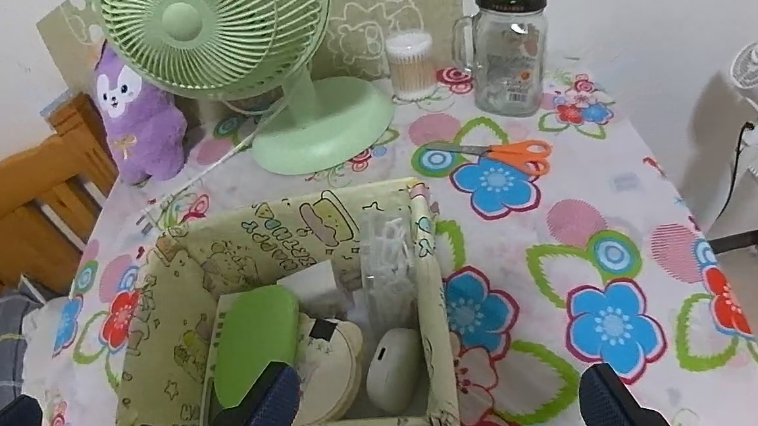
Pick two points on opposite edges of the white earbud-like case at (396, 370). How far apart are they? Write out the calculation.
True size ≈ 3.1 cm
Edges: (371, 361), (418, 379)
Apparent size = √((418 − 371)² + (379 − 361)²) = 50 px
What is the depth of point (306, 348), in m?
0.25
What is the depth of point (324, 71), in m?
0.50
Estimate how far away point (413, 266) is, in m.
0.23
